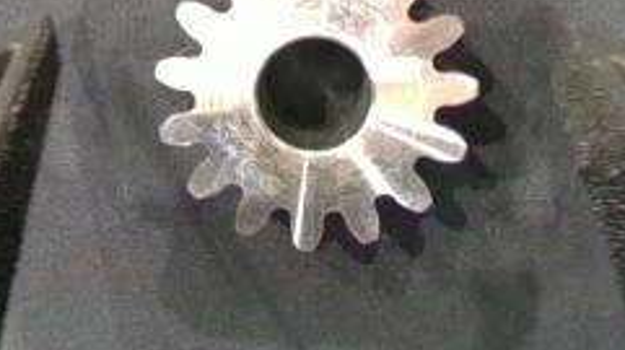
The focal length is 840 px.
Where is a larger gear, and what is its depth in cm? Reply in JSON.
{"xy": [315, 81], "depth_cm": 13.1}
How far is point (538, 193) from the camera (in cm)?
13.5
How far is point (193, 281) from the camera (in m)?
0.14
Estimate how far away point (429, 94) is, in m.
0.11
